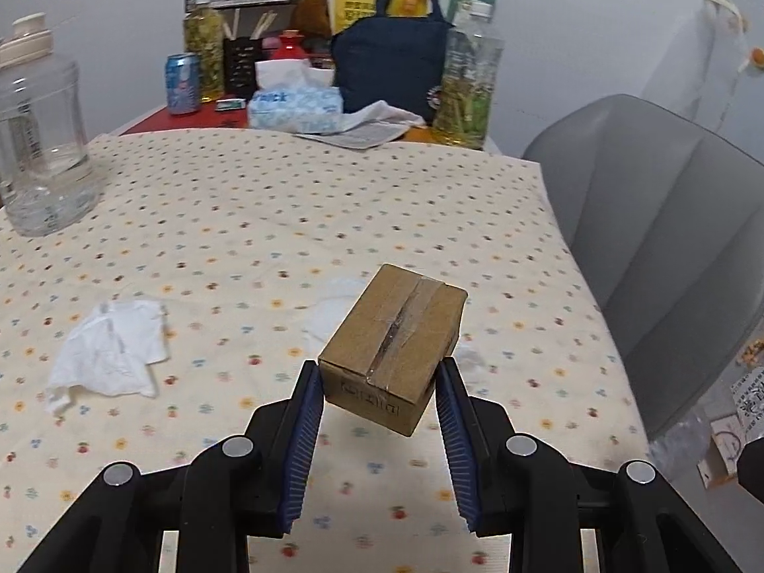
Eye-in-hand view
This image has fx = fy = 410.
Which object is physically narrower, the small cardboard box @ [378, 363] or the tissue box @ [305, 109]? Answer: small cardboard box
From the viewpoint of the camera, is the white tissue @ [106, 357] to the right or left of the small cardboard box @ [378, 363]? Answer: left
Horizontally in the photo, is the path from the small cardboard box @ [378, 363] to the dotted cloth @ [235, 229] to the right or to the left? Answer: left
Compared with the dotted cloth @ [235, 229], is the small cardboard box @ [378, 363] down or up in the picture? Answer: down
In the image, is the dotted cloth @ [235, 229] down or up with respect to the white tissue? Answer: up
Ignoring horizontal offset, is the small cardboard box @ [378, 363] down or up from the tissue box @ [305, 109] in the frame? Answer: down
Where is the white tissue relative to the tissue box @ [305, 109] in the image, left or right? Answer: left
